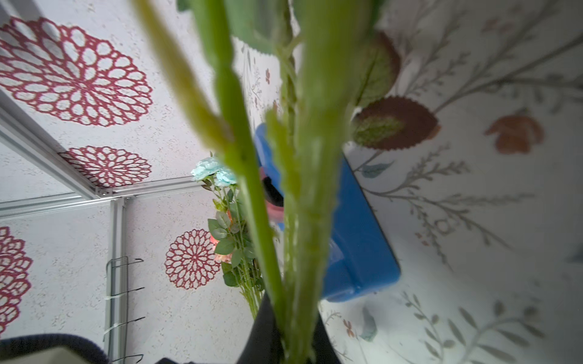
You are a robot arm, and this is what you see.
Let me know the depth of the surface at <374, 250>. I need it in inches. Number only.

4.2

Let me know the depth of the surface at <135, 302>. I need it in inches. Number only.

22.4

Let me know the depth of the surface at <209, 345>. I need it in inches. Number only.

22.7

